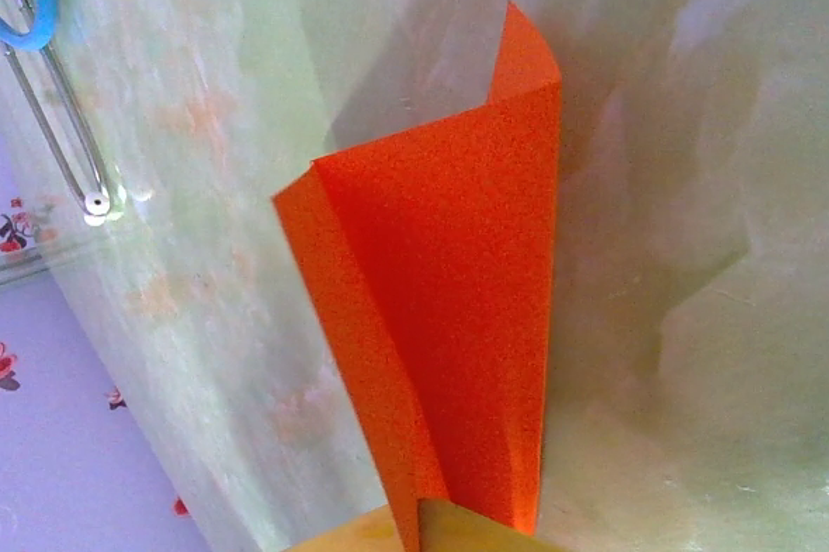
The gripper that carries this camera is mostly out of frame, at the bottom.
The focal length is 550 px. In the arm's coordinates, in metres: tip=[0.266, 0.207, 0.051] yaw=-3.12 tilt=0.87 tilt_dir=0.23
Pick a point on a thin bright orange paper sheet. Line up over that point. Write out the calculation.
Thin bright orange paper sheet: at (419, 228)
Going straight down, the gripper lands at: (538, 433)
Offset right in the image ≈ -0.020 m
Offset up in the image ≈ 0.043 m
Image right, in the arm's axes = (cos(yaw), sin(yaw)) = (cos(-3.12), sin(-3.12)) = (-1.000, -0.022)
Image up, in the arm's axes = (-sin(yaw), cos(yaw)) = (0.022, -1.000)
Move = offset right · image right + offset up · image up = -0.020 · (-1.000, -0.022) + 0.043 · (0.022, -1.000) = (0.021, -0.043) m
New position = tip + move = (0.266, 0.207) + (0.021, -0.043) = (0.287, 0.164) m
Length of the move = √(0.021² + (-0.043)²) = 0.048 m
Lined up before the move (within 0.02 m)? 0.048 ≥ 0.02, so no
